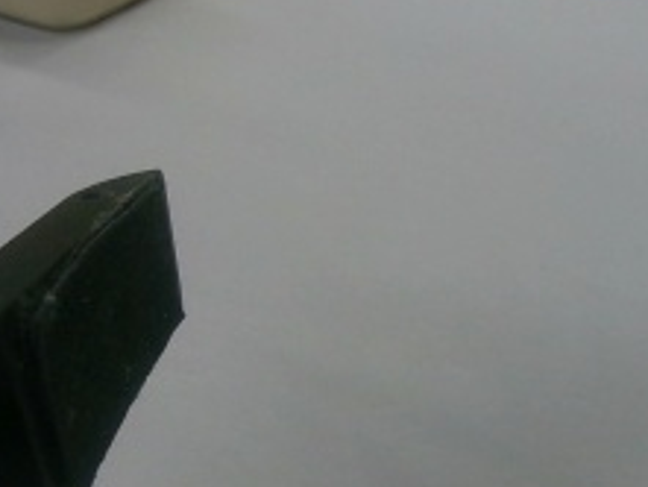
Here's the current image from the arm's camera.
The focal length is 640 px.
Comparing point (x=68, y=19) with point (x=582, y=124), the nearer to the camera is point (x=582, y=124).
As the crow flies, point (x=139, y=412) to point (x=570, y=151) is 7 in.
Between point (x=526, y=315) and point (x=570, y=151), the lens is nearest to point (x=526, y=315).
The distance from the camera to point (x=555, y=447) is 6 in.
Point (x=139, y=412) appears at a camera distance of 7 in.
